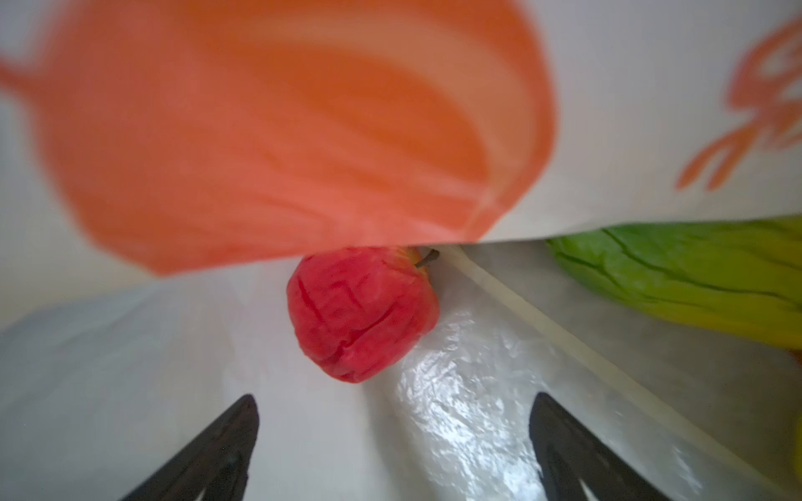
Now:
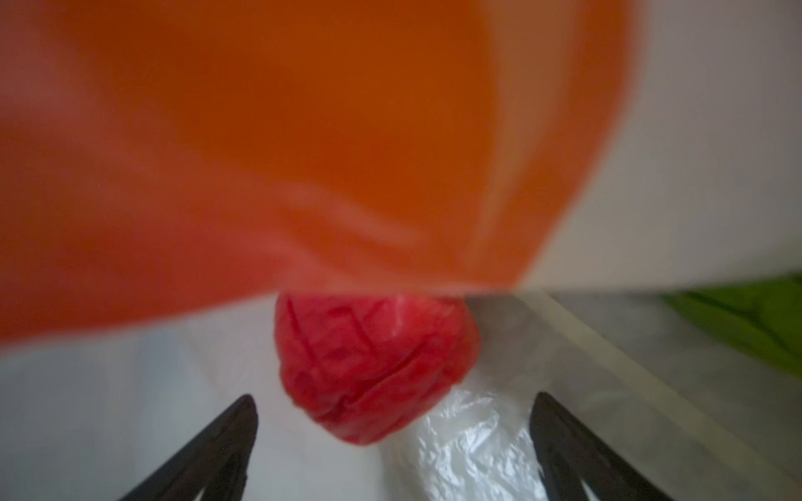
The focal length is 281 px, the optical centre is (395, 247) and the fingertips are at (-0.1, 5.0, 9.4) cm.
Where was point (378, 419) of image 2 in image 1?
[366, 359]
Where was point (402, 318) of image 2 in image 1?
[380, 286]
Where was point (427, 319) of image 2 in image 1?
[397, 286]
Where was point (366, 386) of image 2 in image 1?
[357, 334]
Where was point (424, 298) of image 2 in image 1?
[395, 272]
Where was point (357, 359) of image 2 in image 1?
[350, 316]
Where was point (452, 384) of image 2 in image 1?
[418, 333]
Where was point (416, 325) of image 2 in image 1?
[390, 290]
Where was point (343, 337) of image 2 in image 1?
[341, 301]
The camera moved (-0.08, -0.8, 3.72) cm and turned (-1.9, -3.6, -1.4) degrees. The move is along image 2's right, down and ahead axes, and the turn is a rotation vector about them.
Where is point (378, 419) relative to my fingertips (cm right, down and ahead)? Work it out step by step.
In image 1: (366, 359)
Lens distortion: small
Corrected for the turn = (366, 359) rotated by (1.9, 3.6, 1.4) degrees = (381, 347)
Shift in y = 347 - 419 = -72 px
Pixels from centre = 347 - 247 = 100 px
Depth = (focal length × move down - pixels from centre × move ahead) / shift = (281 × (-0.8) - 100 × 3.72) / (-72) = (-224.8 - 372) / (-72) = -596.8 / (-72) = 8.3 cm
Right of the camera ≈ -0.5 cm
Down from the camera ≈ 4.8 cm
Offset = (right, down, depth) - fingertips = (-0.5, 4.8, 8.3) - (-0.1, 5.0, 9.4) = (-0.4, -0.2, -1.1) cm
If I closed now, would that point be between the fingertips? yes
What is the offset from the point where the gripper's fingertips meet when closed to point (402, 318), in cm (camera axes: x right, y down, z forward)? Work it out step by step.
In image 1: (380, 286)
Lens distortion: small
Corrected for the turn = (380, 286) rotated by (1.9, 3.6, 1.4) degrees = (397, 276)
Shift in y = 276 - 318 = -42 px
Pixels from centre = 276 - 247 = 29 px
Depth = (focal length × move down - pixels from centre × move ahead) / shift = (281 × (-0.8) - 29 × 3.72) / (-42) = (-224.8 - 107.88) / (-42) = -332.68 / (-42) = 7.9 cm
Right of the camera = (x - centre x) × depth / focal length = (402 - 395) × 7.9 / 281 = 0.2 cm
Down from the camera = (y - centre y) × depth / focal length = (318 - 247) × 7.9 / 281 = 2.0 cm
Offset = (right, down, depth) - fingertips = (0.2, 2.0, 7.9) - (-0.1, 5.0, 9.4) = (0.3, -3.0, -1.5) cm
If I closed now, would that point be between the fingertips? no
